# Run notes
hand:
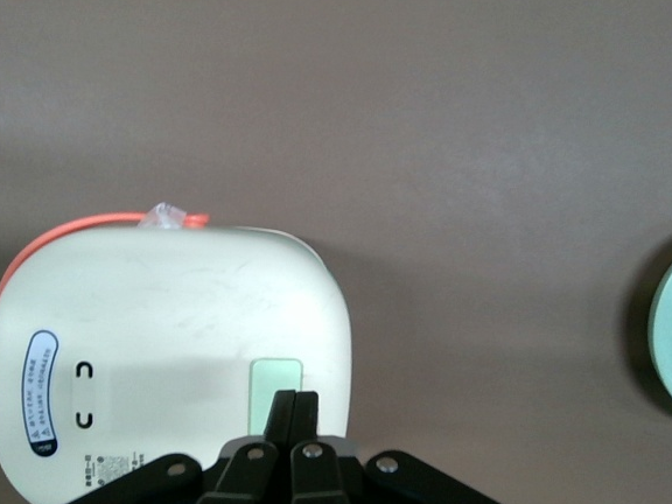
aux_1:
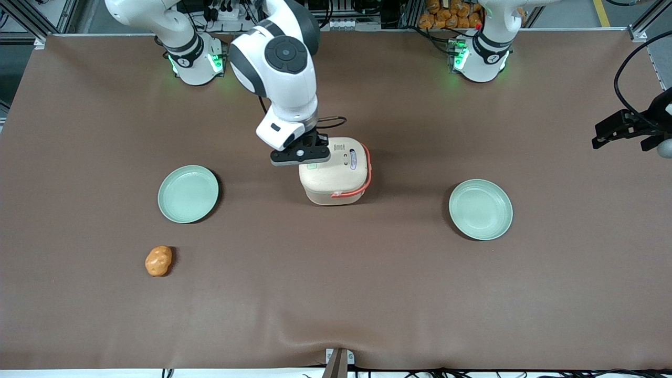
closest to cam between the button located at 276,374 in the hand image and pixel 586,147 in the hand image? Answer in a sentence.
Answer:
Of the button located at 276,374 in the hand image and pixel 586,147 in the hand image, the one in front from the camera's view is the button located at 276,374 in the hand image.
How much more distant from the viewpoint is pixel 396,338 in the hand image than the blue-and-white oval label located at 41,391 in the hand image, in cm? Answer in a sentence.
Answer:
Measured from the camera, pixel 396,338 in the hand image sits behind the blue-and-white oval label located at 41,391 in the hand image by 19 centimetres.
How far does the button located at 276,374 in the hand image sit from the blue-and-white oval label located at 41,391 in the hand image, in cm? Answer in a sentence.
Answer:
The estimated distance from the button located at 276,374 in the hand image to the blue-and-white oval label located at 41,391 in the hand image is 12 centimetres.
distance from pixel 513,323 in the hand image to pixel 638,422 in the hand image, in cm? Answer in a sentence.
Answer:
The estimated distance from pixel 638,422 in the hand image to pixel 513,323 in the hand image is 16 centimetres.
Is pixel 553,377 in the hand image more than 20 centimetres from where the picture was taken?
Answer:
yes
